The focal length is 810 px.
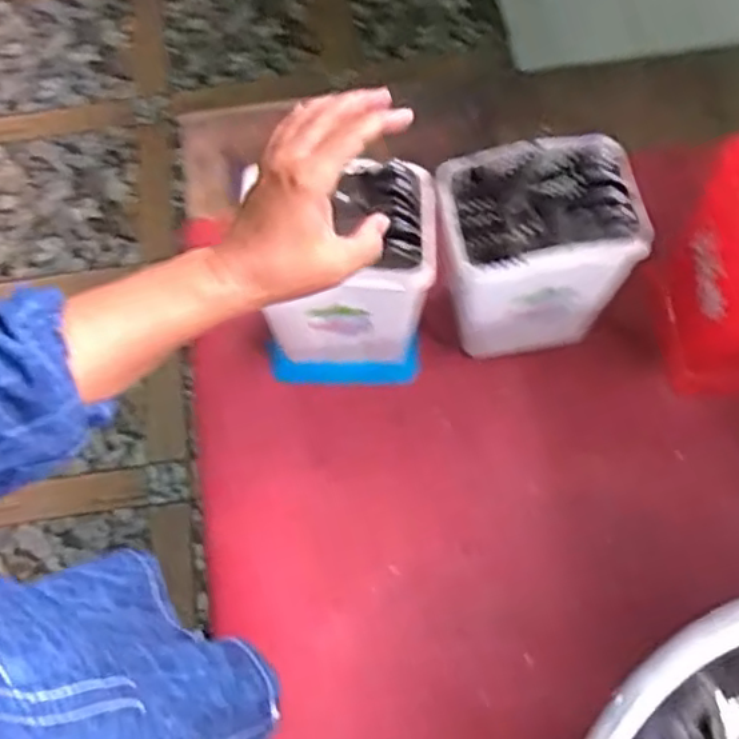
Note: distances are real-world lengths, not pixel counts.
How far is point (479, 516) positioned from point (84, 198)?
1.19 metres

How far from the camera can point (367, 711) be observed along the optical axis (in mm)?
567

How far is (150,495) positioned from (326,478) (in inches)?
30.76

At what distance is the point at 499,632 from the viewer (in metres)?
0.59

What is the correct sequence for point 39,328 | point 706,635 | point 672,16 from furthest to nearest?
point 672,16, point 706,635, point 39,328

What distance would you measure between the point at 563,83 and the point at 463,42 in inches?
40.66

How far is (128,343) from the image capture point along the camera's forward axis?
0.42 m

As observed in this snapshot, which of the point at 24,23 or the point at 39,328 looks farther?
the point at 24,23

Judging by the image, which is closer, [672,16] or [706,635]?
[706,635]

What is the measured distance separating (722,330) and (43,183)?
52.59 inches

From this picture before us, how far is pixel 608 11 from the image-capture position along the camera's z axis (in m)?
1.50

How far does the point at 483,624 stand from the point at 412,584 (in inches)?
2.27

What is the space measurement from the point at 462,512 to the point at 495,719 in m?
0.15

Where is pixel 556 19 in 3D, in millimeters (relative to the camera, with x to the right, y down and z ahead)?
(351, -656, 1541)

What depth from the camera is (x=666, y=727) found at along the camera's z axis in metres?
0.54

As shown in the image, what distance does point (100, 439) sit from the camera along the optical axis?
1.36 meters

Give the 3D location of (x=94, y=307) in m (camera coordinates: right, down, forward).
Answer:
(-0.142, -0.032, 0.417)

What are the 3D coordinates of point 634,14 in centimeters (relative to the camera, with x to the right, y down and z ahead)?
(47.5, -63.7, 147.8)

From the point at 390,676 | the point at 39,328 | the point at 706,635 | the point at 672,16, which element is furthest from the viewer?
the point at 672,16

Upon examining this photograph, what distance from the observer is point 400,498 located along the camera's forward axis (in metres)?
0.62

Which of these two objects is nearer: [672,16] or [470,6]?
[672,16]

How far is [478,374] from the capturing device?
66.2 centimetres

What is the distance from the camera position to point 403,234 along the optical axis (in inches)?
20.04
